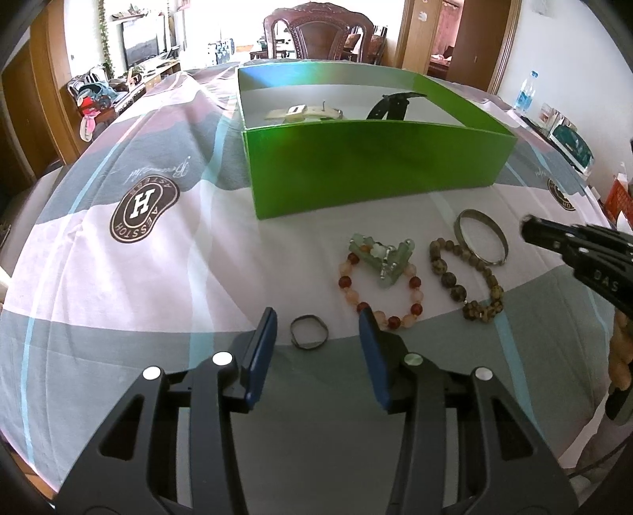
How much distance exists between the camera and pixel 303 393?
11.1 centimetres

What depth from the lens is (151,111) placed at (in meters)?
0.328

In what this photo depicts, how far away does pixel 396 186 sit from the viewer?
190mm

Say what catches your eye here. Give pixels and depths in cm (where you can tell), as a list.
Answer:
- tabletop (158,277): 14.1 cm
- red bead bracelet (380,289)
- green box (376,166): 16.5 cm

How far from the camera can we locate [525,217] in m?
0.212

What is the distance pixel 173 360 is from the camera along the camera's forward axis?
0.112 meters

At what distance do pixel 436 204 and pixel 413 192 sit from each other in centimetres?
2.5

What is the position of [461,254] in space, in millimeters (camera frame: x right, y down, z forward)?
(114, 3, 168)

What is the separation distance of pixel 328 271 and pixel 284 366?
0.065m

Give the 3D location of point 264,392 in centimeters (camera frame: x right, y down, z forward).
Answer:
(-2.7, 7.3, 10.9)

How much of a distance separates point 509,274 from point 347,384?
166mm

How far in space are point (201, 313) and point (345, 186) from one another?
13.0cm

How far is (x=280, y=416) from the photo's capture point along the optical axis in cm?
10.2

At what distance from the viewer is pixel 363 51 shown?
75.1 centimetres

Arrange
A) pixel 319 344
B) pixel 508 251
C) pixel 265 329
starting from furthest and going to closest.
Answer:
1. pixel 508 251
2. pixel 319 344
3. pixel 265 329

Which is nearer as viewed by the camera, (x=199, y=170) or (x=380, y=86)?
(x=199, y=170)

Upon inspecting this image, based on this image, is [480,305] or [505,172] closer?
[480,305]

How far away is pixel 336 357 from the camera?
12.3 centimetres
